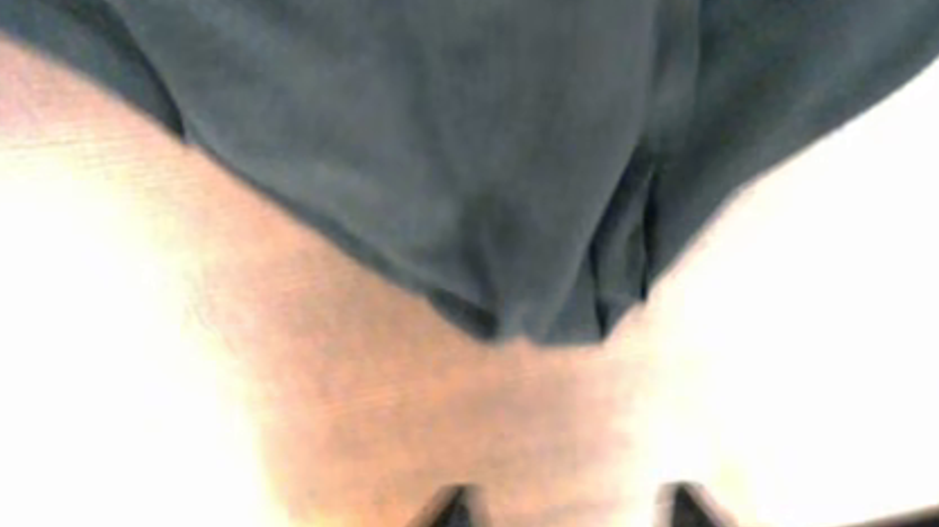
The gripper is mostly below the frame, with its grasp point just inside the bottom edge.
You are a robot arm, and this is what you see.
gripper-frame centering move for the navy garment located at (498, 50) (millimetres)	left: 22; up: 35
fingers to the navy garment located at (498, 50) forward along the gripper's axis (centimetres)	14.2
